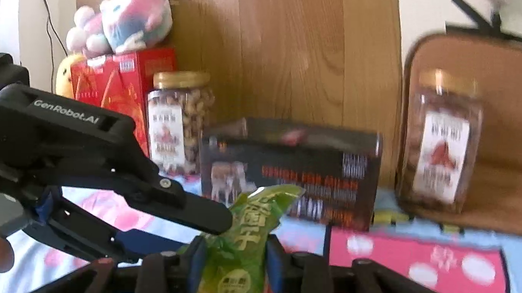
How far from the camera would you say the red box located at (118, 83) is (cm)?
about 43.0cm

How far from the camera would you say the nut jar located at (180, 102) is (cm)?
about 39.2cm

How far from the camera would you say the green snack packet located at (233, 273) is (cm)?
about 12.3cm

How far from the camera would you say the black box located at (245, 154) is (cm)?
about 29.7cm

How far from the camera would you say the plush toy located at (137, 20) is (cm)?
about 40.7cm

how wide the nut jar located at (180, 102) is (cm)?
about 8.9cm

